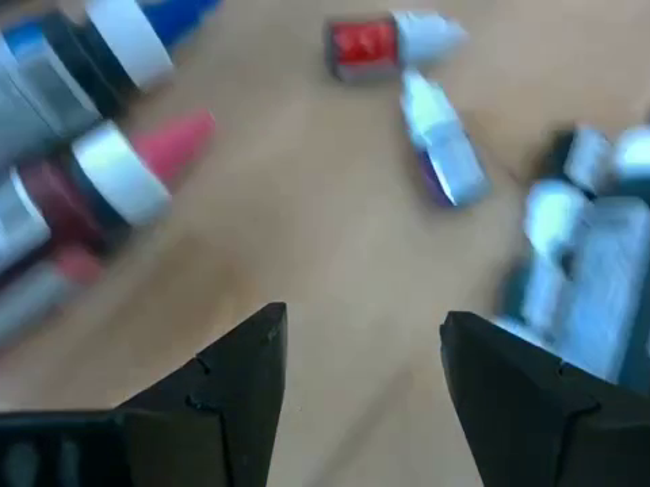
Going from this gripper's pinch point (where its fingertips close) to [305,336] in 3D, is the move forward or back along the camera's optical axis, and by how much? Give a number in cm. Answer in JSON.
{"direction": "forward", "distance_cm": 3.9}

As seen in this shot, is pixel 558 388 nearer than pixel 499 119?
Yes

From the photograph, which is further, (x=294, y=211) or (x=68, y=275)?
(x=294, y=211)

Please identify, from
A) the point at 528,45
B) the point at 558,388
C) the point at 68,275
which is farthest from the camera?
the point at 528,45

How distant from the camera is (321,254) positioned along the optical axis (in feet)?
0.500

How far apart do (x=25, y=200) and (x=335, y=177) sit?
94 millimetres

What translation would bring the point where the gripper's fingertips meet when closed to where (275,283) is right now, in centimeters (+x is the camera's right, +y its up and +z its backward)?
(-2.8, 0.6, -4.1)

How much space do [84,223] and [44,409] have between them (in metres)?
0.067

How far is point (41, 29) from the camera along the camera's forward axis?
0.411 feet

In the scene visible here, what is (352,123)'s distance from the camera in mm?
160

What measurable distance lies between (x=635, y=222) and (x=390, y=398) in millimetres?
94

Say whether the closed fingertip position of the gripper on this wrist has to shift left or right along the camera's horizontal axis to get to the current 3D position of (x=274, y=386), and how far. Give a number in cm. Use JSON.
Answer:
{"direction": "left", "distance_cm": 2.1}

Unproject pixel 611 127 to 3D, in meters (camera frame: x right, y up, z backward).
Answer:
(0.109, 0.044, -0.166)

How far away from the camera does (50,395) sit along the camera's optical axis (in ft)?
0.462

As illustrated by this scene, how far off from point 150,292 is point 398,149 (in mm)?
100

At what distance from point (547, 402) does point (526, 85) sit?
0.457 feet

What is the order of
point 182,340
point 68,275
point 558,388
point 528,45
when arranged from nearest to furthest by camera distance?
point 558,388
point 68,275
point 182,340
point 528,45

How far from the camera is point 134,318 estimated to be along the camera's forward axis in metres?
0.146

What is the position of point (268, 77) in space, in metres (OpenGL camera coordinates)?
(-0.021, 0.061, -0.161)

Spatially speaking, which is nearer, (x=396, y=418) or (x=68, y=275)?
(x=68, y=275)

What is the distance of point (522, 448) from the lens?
0.071 m

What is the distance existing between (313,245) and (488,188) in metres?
0.067

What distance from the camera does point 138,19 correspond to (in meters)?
0.133

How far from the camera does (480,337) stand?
0.086 meters

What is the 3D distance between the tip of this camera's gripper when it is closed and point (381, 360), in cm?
4.5

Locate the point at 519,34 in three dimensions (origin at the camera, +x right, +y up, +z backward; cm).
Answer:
(7.5, 8.1, -16.9)

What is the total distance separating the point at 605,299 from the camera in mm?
128
